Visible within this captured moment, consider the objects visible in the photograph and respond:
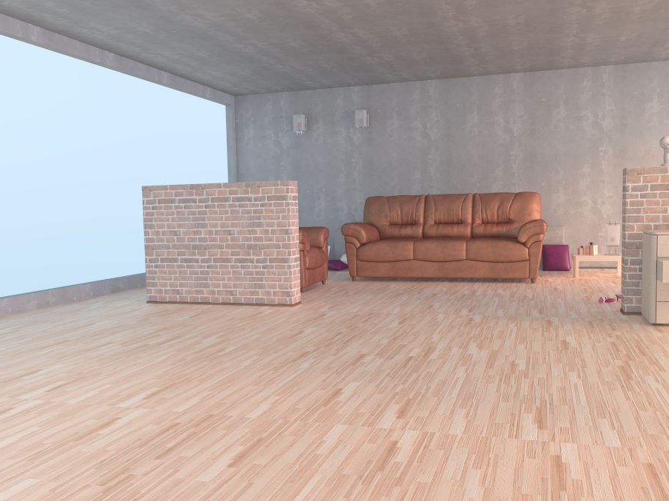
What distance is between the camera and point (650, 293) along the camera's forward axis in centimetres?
433

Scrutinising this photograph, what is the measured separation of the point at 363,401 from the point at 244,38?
4600 mm

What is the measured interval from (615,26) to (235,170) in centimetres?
532

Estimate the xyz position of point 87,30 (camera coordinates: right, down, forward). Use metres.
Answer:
(-2.22, -1.99, 5.96)

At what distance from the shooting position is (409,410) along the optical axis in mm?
2614

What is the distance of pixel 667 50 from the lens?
24.0 feet

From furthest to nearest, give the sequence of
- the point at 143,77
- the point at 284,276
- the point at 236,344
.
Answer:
the point at 143,77 → the point at 284,276 → the point at 236,344

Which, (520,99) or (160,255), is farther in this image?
(520,99)

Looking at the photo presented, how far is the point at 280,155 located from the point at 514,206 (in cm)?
349

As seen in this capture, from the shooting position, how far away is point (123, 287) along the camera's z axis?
6.97 m

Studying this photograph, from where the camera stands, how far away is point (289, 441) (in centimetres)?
229

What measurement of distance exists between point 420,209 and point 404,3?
2.88 m

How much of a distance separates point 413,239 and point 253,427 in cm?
519

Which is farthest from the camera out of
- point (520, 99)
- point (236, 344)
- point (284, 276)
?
point (520, 99)

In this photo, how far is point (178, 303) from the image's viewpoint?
230 inches

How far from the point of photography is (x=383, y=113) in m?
8.90

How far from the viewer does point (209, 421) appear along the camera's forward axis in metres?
2.53

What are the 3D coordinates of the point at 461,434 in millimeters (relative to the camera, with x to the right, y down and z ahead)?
(452, 653, 2327)

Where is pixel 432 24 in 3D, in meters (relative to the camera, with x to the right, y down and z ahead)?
(0.90, -2.06, 6.07)

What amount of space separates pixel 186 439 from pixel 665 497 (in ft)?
5.01

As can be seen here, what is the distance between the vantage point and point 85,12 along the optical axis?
5.45 metres

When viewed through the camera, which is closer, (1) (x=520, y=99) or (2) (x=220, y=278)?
(2) (x=220, y=278)
